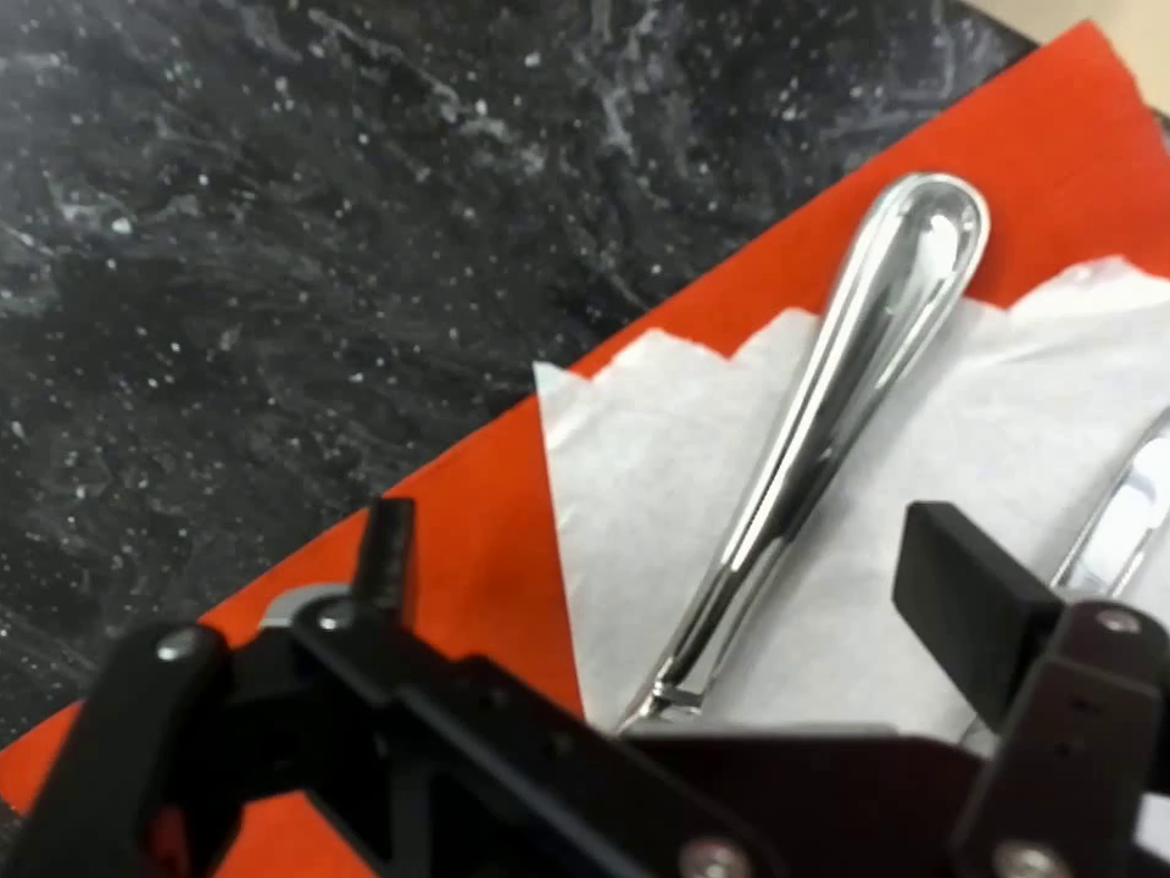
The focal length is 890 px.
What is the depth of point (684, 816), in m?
0.07
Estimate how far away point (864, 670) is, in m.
0.17
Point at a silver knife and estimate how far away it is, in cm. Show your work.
Pixel: (812, 432)
Edges: (692, 714), (952, 177)
Span in the image = sqrt((952 - 692)**2 + (714 - 177)**2) = 597 px
True span ~ 11.0 cm
Distance = focal length * true span / span in the image = 890 * 11.0 / 597 = 16.4 cm
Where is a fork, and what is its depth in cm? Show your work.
Pixel: (1129, 506)
Edges: (1109, 487), (1165, 522)
Span in the image = sqrt((1165 - 1109)**2 + (522 - 487)**2) = 66 px
True span ~ 1.3 cm
Distance = focal length * true span / span in the image = 890 * 1.3 / 66 = 17.5 cm
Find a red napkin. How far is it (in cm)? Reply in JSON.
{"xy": [490, 537], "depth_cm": 17.3}
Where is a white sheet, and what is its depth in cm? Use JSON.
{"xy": [634, 488], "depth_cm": 17.0}
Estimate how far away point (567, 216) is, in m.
0.16
